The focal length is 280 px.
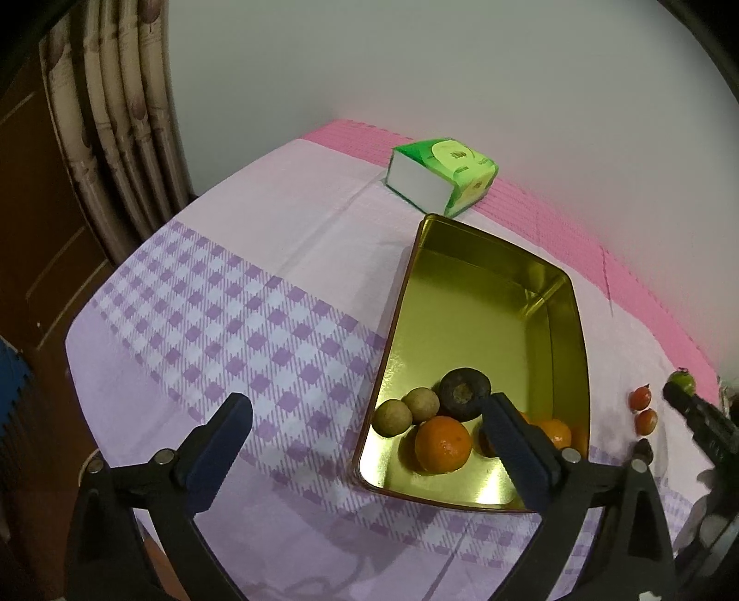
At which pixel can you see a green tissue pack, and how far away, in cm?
[444,176], 28.3 cm

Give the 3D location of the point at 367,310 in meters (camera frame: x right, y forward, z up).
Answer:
(0.000, 0.242, 0.003)

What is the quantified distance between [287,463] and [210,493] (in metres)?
0.113

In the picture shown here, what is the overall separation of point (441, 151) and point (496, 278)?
0.172 metres

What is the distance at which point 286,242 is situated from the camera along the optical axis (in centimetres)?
27.0

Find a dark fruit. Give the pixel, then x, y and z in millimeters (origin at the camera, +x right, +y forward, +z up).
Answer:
(464, 393), at (69, 188, -56)

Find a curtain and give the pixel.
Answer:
(116, 116)

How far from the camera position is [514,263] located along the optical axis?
27.1cm

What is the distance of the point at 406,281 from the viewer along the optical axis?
20.4 cm

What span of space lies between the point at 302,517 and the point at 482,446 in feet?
0.469

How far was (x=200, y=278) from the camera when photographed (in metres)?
0.233

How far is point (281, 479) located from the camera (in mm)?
162

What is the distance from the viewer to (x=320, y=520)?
5.98 inches

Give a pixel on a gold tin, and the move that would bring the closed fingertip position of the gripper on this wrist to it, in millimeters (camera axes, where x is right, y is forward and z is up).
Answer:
(485, 287), offset (123, 149, 63)

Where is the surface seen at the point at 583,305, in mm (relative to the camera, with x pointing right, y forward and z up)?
(289, 304, 12)

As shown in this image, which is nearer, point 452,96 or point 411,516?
point 411,516

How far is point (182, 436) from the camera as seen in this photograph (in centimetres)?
16.1

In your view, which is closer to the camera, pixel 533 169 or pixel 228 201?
pixel 228 201

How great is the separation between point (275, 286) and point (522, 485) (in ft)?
0.752

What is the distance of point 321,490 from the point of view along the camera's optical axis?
164 millimetres
